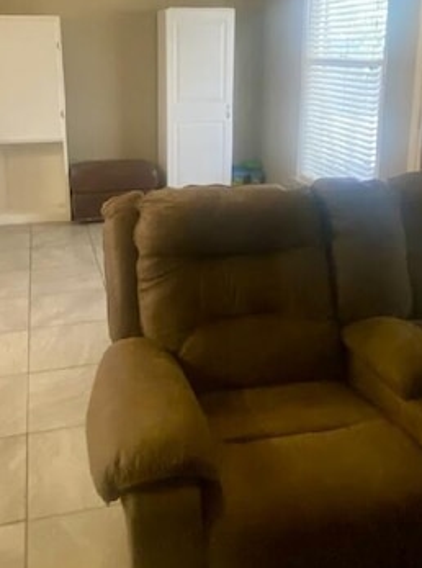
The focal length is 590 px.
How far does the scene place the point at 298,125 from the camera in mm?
4798

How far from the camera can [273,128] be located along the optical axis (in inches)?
208

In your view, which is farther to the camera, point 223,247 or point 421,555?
point 223,247

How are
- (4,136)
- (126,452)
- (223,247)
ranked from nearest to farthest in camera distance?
(126,452) < (223,247) < (4,136)

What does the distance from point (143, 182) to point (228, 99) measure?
103 cm

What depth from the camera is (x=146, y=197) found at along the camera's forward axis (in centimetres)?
192

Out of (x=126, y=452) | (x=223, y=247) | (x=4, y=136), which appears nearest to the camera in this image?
(x=126, y=452)

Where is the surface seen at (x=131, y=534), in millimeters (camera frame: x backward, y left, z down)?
(-1347, 168, 499)

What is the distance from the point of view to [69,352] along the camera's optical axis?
2965mm

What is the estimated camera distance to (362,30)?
147 inches

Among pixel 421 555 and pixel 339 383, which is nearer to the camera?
pixel 421 555

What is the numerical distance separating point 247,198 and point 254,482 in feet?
2.83

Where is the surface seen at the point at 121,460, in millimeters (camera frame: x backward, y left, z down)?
(-1298, 185, 344)

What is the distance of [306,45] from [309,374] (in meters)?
3.34

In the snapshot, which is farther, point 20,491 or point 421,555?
point 20,491

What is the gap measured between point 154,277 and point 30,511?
0.86 meters

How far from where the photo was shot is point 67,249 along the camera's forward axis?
435 cm

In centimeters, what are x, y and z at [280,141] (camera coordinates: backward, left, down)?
(-518, -62, -131)

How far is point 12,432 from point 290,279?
125 centimetres

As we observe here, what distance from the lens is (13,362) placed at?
2.87 metres

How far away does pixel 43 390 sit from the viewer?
8.73ft

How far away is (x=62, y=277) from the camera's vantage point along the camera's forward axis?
12.6 feet

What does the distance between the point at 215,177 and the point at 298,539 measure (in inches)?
163
